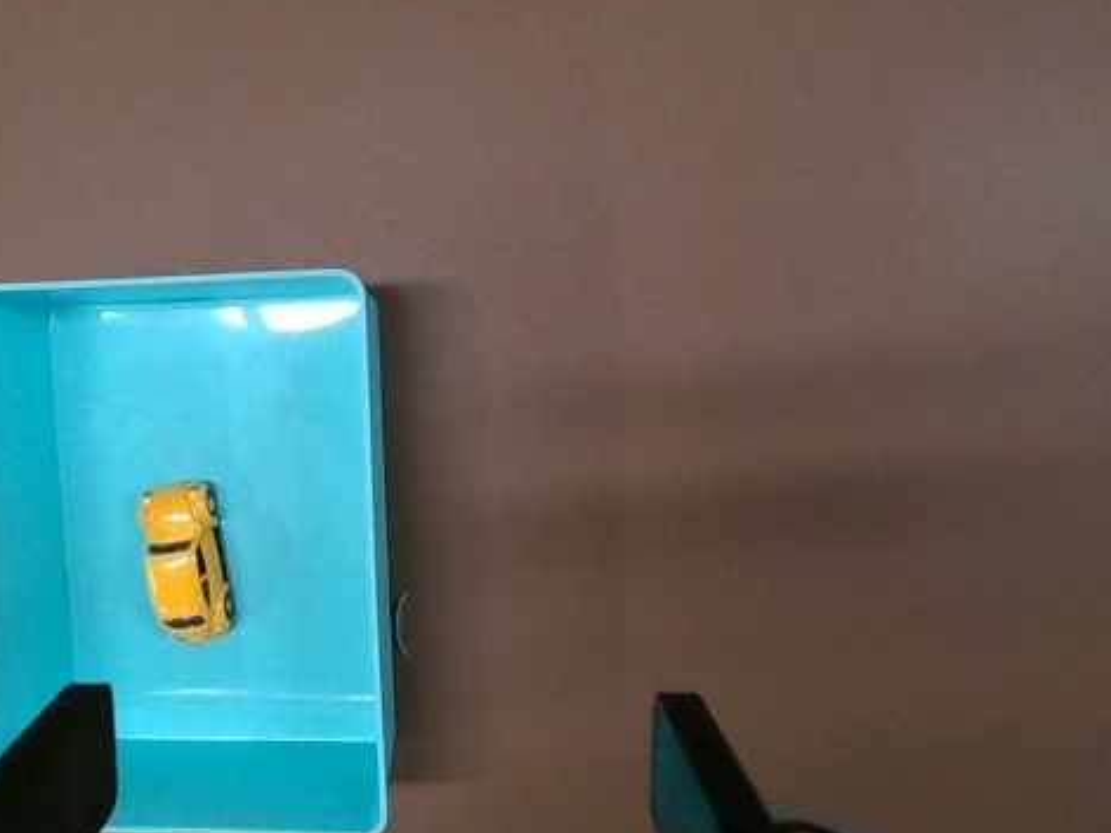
Question: To move the yellow car toward the frame edge it is already nearest, should the wrist yaw right or left?
(a) left
(b) right
Answer: b

Question: If the yellow car were pushed directly toward the centre of the photo, which way would it move in the image, right or left?
(a) left
(b) right
Answer: b

